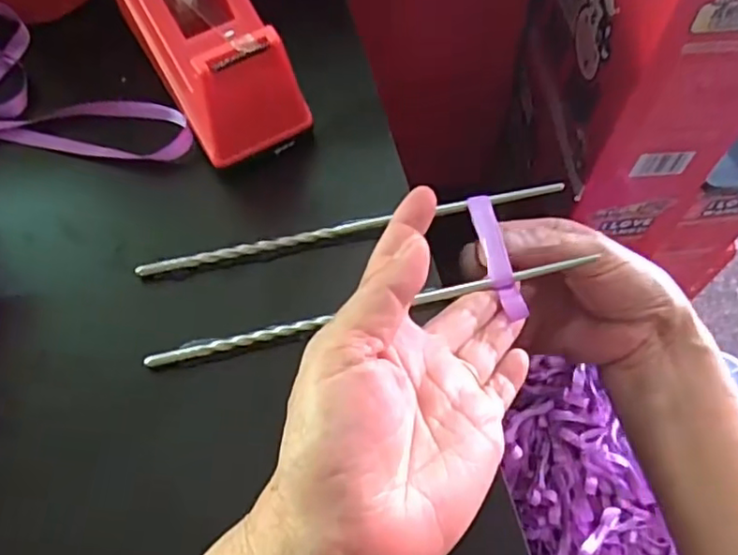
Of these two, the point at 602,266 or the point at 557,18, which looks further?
the point at 557,18

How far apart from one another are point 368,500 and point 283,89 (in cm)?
21.6

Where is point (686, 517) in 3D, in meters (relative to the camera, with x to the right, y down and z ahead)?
(0.162, 0.122, 0.319)

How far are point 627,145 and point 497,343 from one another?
0.901 feet

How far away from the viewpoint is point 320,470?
19.3cm

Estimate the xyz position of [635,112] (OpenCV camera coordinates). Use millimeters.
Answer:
(191, -119, 450)

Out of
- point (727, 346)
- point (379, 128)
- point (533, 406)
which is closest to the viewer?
point (379, 128)

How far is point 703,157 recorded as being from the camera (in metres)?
0.508

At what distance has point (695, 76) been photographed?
41.9 centimetres

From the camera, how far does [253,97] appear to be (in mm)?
319

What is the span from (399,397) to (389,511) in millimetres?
37

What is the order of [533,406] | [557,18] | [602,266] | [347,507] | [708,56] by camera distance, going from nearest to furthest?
[347,507]
[602,266]
[708,56]
[557,18]
[533,406]

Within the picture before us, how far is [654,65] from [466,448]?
1.022 ft

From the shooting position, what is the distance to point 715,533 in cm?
30.9

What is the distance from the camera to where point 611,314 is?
328mm

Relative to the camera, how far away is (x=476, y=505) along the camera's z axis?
223mm

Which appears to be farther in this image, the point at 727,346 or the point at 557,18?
the point at 727,346

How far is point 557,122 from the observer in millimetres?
585

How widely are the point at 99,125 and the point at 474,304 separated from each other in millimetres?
271

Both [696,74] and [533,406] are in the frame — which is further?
[533,406]

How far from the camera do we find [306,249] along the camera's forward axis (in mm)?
320

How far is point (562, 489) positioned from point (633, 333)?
0.311 metres

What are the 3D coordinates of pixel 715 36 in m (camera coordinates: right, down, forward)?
(0.214, -0.149, 0.389)
